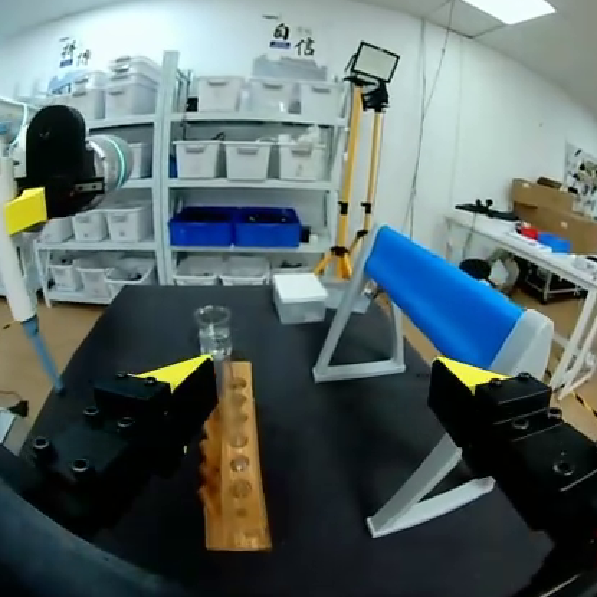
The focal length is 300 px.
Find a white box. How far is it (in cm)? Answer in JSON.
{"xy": [298, 292], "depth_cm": 66.3}
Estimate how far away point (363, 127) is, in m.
2.334
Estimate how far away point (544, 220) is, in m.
2.545
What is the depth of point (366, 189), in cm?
249.7
